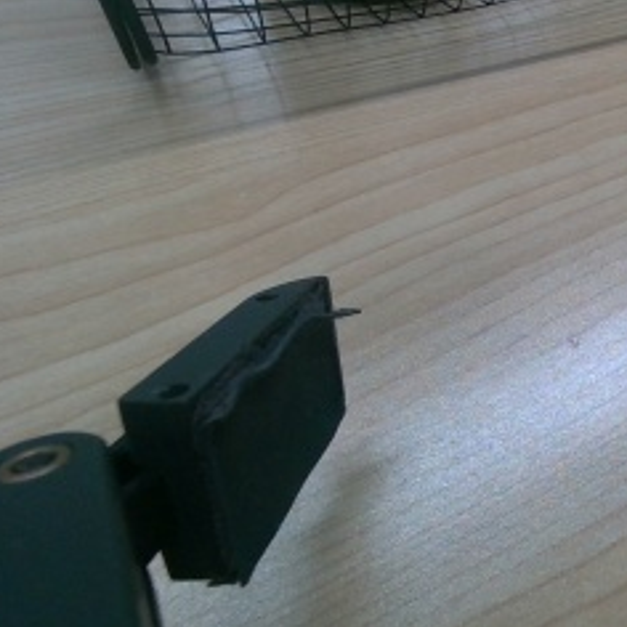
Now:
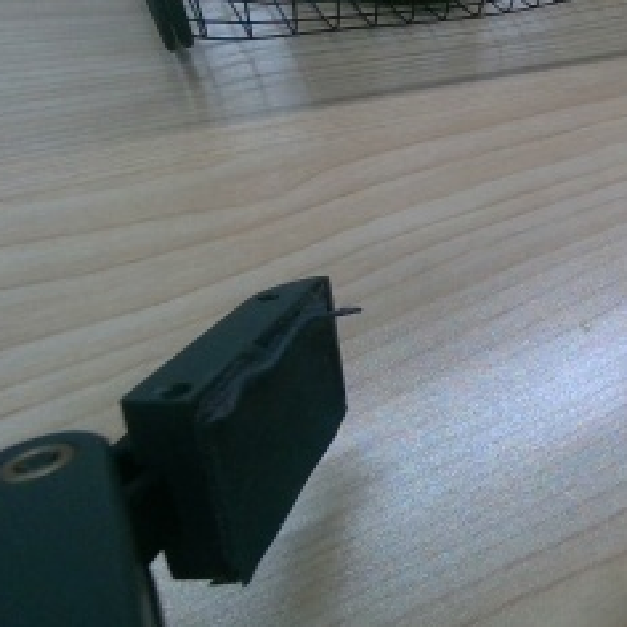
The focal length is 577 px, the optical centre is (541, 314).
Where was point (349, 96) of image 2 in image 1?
[323, 105]
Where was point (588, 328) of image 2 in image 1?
[576, 343]
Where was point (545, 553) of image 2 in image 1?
[528, 596]
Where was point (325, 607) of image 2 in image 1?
out of view
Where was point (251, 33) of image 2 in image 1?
[218, 45]
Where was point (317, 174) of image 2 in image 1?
[288, 190]
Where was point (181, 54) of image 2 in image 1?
[149, 71]
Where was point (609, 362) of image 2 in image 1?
[600, 379]
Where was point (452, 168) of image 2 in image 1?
[432, 176]
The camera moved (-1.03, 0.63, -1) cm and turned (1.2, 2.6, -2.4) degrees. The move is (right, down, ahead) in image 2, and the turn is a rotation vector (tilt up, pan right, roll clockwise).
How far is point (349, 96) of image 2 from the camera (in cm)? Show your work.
Same point in image 1: (323, 105)
Lens distortion: small
Corrected for the turn = (323, 105) rotated by (-1.2, -2.6, 2.4) degrees = (303, 105)
Disparity in x = 303 - 349 = -46 px
Pixels from centre = 303 - 541 = -238 px
Depth = (focal length * move right - pixels from centre * move ahead) / disparity = (577 * (-1.03) - (-238) * (-1)) / (-46) = (-594.31 - 238) / (-46) = -832.31 / (-46) = 18.1 cm
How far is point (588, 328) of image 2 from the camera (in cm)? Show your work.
Same point in image 1: (576, 343)
Lens distortion: small
Corrected for the turn = (576, 343) rotated by (-1.2, -2.6, 2.4) degrees = (548, 356)
Disparity in x = 548 - 588 = -40 px
Pixels from centre = 548 - 541 = 7 px
Depth = (focal length * move right - pixels from centre * move ahead) / disparity = (577 * (-1.03) - 7 * (-1)) / (-40) = (-594.31 - (-7)) / (-40) = -587.31 / (-40) = 14.7 cm
